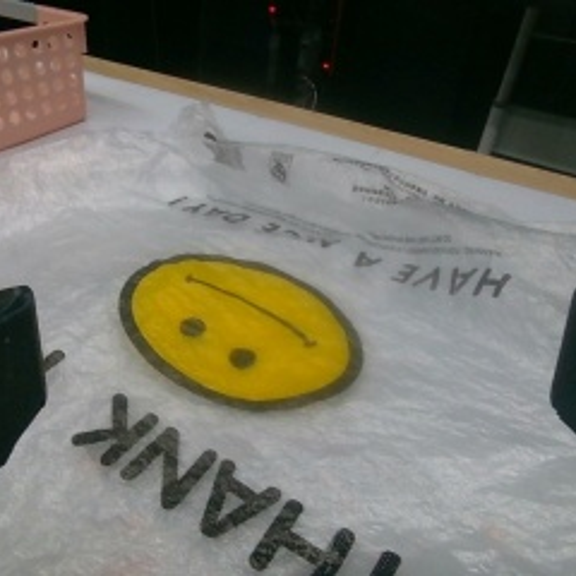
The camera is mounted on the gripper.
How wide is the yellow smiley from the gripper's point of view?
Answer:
11.3 cm
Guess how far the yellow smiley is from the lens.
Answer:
24.2 cm
